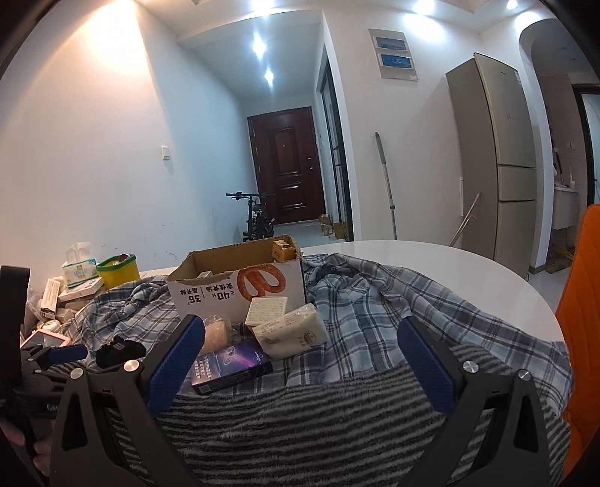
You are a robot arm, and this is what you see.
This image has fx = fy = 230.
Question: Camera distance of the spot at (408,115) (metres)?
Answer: The spot at (408,115) sits 1.382 m from the camera.

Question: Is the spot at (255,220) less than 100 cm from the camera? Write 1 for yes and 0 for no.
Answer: 0

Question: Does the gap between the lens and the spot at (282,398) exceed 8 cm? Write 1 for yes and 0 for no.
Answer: 1

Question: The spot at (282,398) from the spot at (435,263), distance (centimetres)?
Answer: The spot at (282,398) and the spot at (435,263) are 43.5 cm apart.

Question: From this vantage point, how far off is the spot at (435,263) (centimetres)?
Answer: Looking through the camera, the spot at (435,263) is about 45.0 cm away.

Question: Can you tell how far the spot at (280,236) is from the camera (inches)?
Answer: Along the camera's viewing axis, the spot at (280,236) is 17.5 in out.

